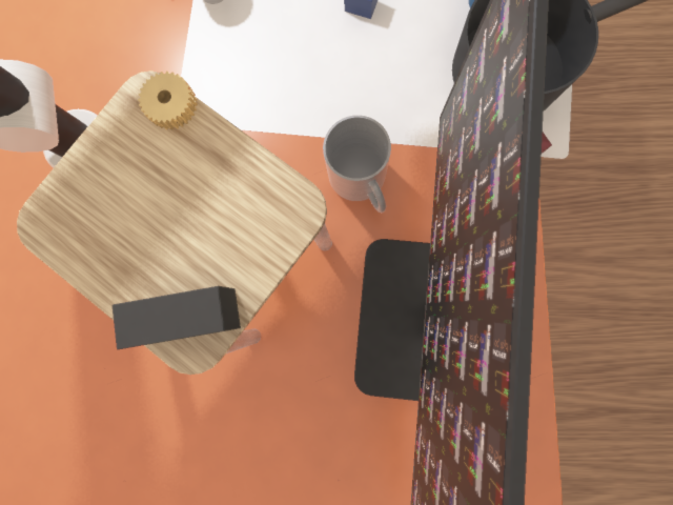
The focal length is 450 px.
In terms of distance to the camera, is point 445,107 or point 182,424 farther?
point 182,424

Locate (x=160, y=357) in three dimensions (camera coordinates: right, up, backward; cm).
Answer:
(-15.7, -9.3, -40.6)

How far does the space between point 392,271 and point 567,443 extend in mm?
924

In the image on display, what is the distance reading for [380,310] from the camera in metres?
0.638

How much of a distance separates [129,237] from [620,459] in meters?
1.354

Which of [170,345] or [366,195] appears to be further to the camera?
[366,195]

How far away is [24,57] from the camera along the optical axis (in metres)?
0.720

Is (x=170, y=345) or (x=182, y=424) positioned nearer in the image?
(x=170, y=345)

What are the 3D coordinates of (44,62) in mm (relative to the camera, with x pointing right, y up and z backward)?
(-461, 300, -718)

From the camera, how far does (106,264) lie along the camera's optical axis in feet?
1.371

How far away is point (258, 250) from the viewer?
1.356ft

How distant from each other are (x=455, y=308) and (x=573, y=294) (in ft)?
3.394

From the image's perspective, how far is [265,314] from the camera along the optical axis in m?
0.655

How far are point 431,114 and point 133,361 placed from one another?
0.568 m

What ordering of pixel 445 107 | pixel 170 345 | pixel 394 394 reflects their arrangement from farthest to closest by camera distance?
1. pixel 394 394
2. pixel 445 107
3. pixel 170 345

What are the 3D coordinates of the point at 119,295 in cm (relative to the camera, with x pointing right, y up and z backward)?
(-19.8, -3.9, -41.4)

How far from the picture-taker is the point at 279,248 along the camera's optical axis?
41.3 cm

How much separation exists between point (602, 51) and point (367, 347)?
4.135 ft

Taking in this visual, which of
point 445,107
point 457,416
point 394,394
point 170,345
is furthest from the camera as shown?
point 394,394

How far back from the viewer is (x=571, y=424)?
1.223 m

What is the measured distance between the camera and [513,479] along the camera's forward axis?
0.761 ft

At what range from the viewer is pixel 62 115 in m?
0.594

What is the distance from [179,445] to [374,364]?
297mm
